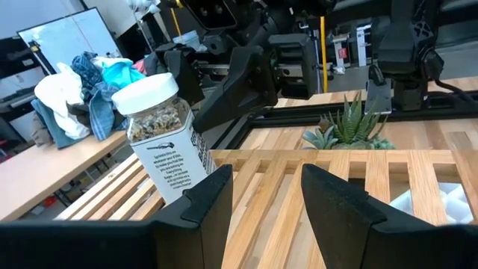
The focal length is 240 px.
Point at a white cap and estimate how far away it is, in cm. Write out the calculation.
Pixel: (146, 93)
Edges: (115, 106), (174, 81)
Span in pixels = √((174 - 115)² + (106 - 81)²) = 64 px
Actual span ≈ 4.5 cm
Depth = focal length · actual span / span in pixels = 240 · 4.5 / 64 = 16.9 cm
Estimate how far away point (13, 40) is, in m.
2.33
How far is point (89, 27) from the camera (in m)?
3.39
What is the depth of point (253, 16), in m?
0.22
